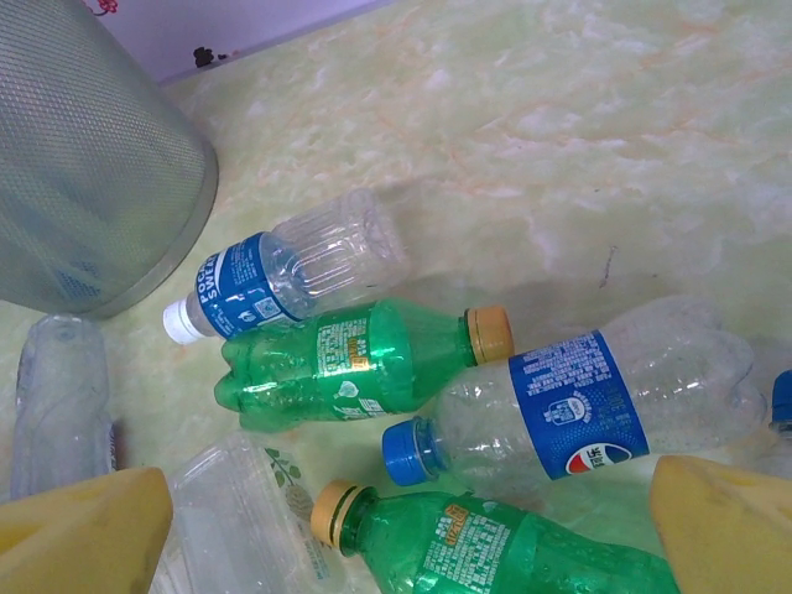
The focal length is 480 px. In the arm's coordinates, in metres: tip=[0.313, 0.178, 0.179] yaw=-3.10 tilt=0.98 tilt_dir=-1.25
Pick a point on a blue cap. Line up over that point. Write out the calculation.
Blue cap: pixel (400, 451)
Where the gripper would land: (521, 519)
Gap right in the picture ≈ -0.054 m
Gap up in the picture ≈ 0.032 m
Picture right, in the arm's axes = (cos(yaw), sin(yaw)) = (cos(-3.10), sin(-3.10)) = (-0.999, -0.042)
Picture up, in the arm's axes = (-sin(yaw), cos(yaw)) = (0.042, -0.999)
Move = gap right × picture right + gap up × picture up = -0.054 × (-0.999, -0.042) + 0.032 × (0.042, -0.999) = (0.055, -0.030) m
New position = tip + move = (0.313, 0.178) + (0.055, -0.030) = (0.368, 0.148) m
Length of the move = √(0.055² + (-0.030)²) = 0.063 m
Already lined up (within 0.02 m)? 0.063 ≥ 0.02, so no
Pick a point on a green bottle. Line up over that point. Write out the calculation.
Green bottle: pixel (373, 359)
Where the gripper would land: (521, 519)
Gap right in the picture ≈ -0.058 m
Gap up in the picture ≈ 0.071 m
Picture right, in the arm's axes = (cos(yaw), sin(yaw)) = (cos(-3.10), sin(-3.10)) = (-0.999, -0.042)
Picture up, in the arm's axes = (-sin(yaw), cos(yaw)) = (0.042, -0.999)
Move = gap right × picture right + gap up × picture up = -0.058 × (-0.999, -0.042) + 0.071 × (0.042, -0.999) = (0.061, -0.068) m
New position = tip + move = (0.313, 0.178) + (0.061, -0.068) = (0.374, 0.110) m
Length of the move = √(0.061² + (-0.068)²) = 0.091 m
Already lined up (within 0.02 m)? 0.091 ≥ 0.02, so no
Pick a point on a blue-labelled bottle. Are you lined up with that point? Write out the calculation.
Blue-labelled bottle: pixel (652, 383)
Where the gripper would land: (521, 519)
Gap right in the picture ≈ 0.058 m
Gap up in the picture ≈ 0.045 m
Picture right, in the arm's axes = (cos(yaw), sin(yaw)) = (cos(-3.10), sin(-3.10)) = (-0.999, -0.042)
Picture up, in the arm's axes = (-sin(yaw), cos(yaw)) = (0.042, -0.999)
Move = gap right × picture right + gap up × picture up = 0.058 × (-0.999, -0.042) + 0.045 × (0.042, -0.999) = (-0.056, -0.047) m
New position = tip + move = (0.313, 0.178) + (-0.056, -0.047) = (0.257, 0.131) m
Length of the move = √((-0.056)² + (-0.047)²) = 0.073 m
Lined up (within 0.02 m)? 0.073 ≥ 0.02, so no
